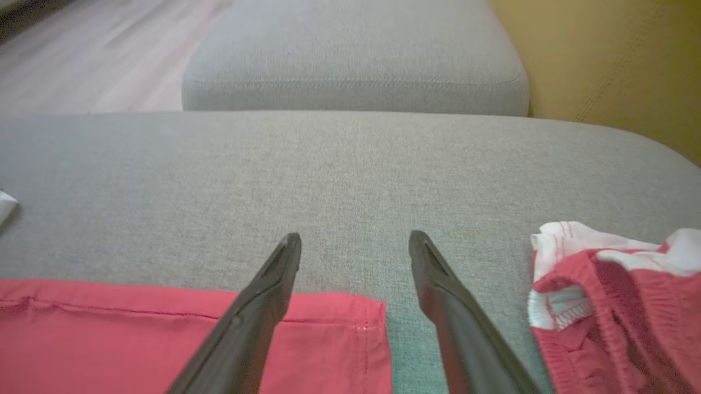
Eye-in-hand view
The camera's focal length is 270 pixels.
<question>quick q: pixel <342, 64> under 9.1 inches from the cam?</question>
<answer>Nope.</answer>
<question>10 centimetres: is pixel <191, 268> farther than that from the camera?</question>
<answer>Yep.</answer>
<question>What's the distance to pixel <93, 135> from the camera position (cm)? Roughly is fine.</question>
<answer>Roughly 25 centimetres.</answer>
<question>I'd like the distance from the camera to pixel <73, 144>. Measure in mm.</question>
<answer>Roughly 246 millimetres.</answer>
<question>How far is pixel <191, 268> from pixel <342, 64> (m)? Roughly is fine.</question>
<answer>Roughly 0.34 metres.</answer>
